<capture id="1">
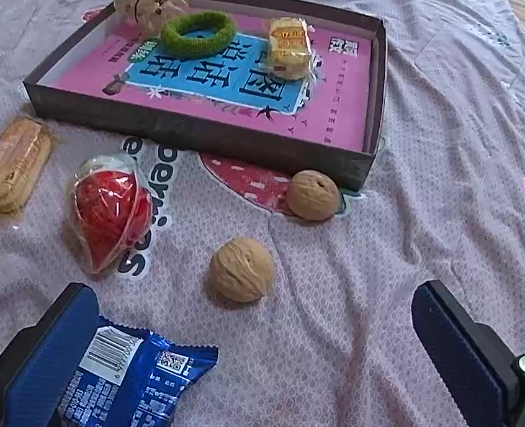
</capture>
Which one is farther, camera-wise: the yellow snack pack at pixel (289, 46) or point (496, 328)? the yellow snack pack at pixel (289, 46)
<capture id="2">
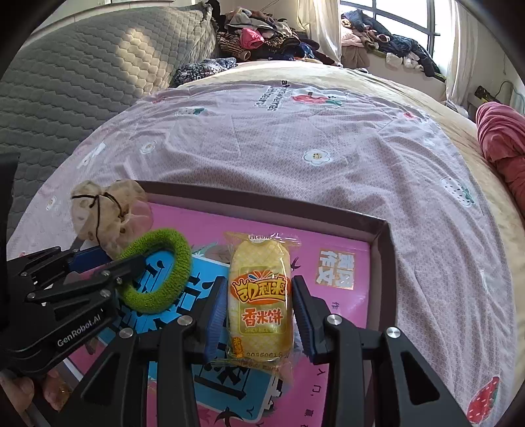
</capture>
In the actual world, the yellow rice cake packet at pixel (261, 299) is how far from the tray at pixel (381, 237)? 113 millimetres
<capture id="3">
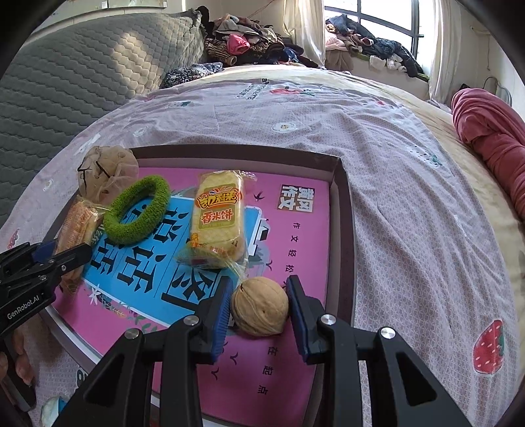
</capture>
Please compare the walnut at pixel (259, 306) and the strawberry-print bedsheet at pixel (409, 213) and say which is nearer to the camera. the walnut
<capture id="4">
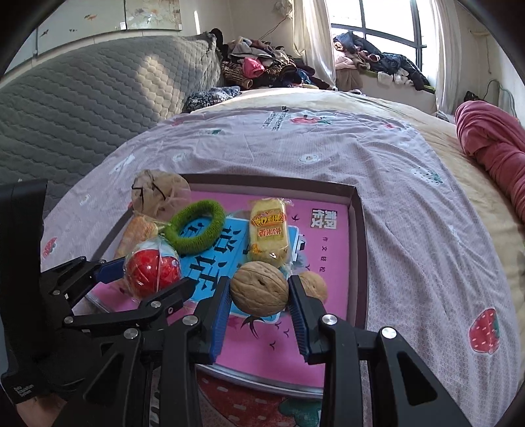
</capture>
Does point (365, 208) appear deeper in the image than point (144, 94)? nope
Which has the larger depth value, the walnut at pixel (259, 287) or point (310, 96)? point (310, 96)
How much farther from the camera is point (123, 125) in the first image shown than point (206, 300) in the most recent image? 186 millimetres
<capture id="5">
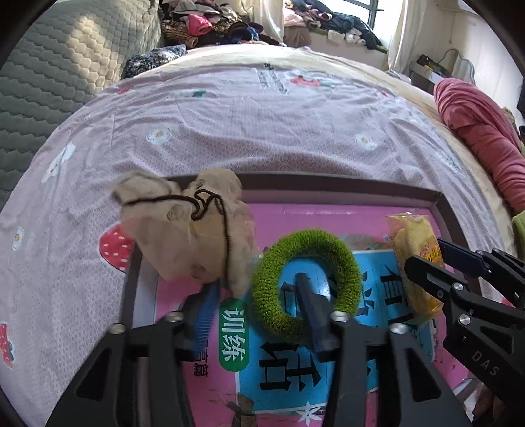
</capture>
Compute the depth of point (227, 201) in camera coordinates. 120 millimetres
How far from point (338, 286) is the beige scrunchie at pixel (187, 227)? 105 millimetres
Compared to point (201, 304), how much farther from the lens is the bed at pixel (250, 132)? 137 millimetres
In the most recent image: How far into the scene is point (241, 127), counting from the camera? 228 millimetres
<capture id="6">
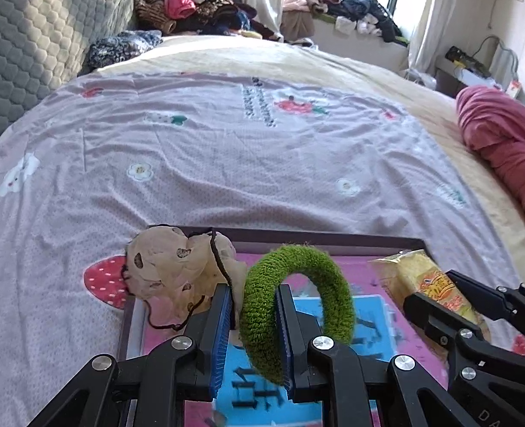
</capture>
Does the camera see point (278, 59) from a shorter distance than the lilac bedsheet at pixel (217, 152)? nope
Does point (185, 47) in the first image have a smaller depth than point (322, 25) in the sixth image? yep
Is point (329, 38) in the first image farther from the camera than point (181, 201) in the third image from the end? yep
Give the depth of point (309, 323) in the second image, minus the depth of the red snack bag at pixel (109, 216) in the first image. -112 millimetres
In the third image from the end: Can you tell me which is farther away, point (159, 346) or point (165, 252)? point (165, 252)
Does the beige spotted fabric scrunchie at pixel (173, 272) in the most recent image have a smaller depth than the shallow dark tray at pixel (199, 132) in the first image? yep
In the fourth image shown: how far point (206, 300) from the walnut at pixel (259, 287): 29 millimetres
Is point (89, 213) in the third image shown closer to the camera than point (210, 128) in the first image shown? yep
